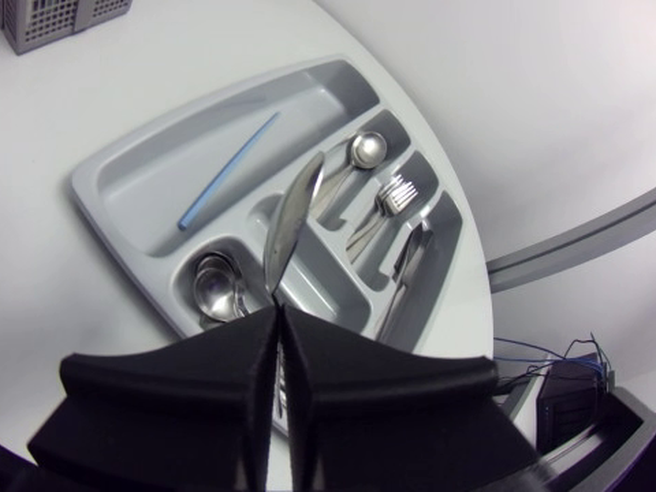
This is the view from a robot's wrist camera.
Of point (215, 201) and point (384, 155), which is a longer way from the camera?
A) point (215, 201)
B) point (384, 155)
B) point (384, 155)
As seen in the photo, which lies farther from the camera: point (360, 101) or point (182, 71)?
A) point (182, 71)
B) point (360, 101)
B) point (360, 101)
How far is it from point (182, 71) over to point (360, 101)?
A) 0.227 meters
B) 0.140 meters
C) 0.369 meters
A) 0.227 meters
Compare the depth of point (208, 90) and point (93, 332). Which is farther?
A) point (208, 90)
B) point (93, 332)
A) point (208, 90)
